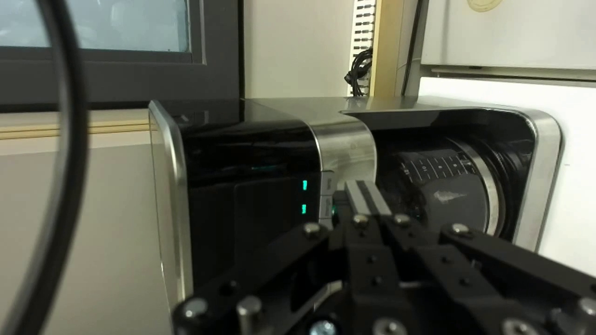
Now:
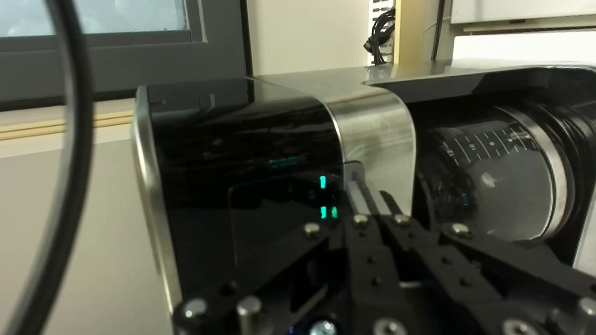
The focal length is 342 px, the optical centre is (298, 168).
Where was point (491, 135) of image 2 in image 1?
[440, 160]
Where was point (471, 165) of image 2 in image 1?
[424, 184]
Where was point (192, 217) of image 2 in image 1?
[205, 205]
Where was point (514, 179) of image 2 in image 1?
[458, 197]
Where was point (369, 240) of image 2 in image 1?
on the gripper
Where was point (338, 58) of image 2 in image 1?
[322, 87]
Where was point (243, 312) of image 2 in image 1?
on the gripper
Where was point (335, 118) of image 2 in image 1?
[316, 137]
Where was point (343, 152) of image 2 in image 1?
[321, 164]
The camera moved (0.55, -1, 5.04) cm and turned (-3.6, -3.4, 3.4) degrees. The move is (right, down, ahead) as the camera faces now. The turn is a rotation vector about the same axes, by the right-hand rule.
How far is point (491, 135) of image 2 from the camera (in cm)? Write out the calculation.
Same point in image 1: (440, 160)
Lens distortion: small
Without the rotation = (440, 160) rotated by (3.6, 3.4, -3.4) degrees = (464, 129)
Shift in x = 464 - 491 = -27 px
Pixels from centre = 464 - 298 = 166 px
Depth = (focal length * move right - pixels from centre * move ahead) / shift = (342 * 0.55 - 166 * 5.04) / (-27) = (188.1 - 836.64) / (-27) = -648.54 / (-27) = 24.0 cm
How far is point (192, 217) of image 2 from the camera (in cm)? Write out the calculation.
Same point in image 1: (205, 205)
Lens distortion: small
Without the rotation = (205, 205) rotated by (3.6, 3.4, -3.4) degrees = (229, 188)
Shift in x = 229 - 192 = 37 px
Pixels from centre = 229 - 298 = -69 px
Depth = (focal length * move right - pixels from centre * move ahead) / shift = (342 * 0.55 - (-69) * 5.04) / 37 = (188.1 - (-347.76)) / 37 = 535.86 / 37 = 14.5 cm
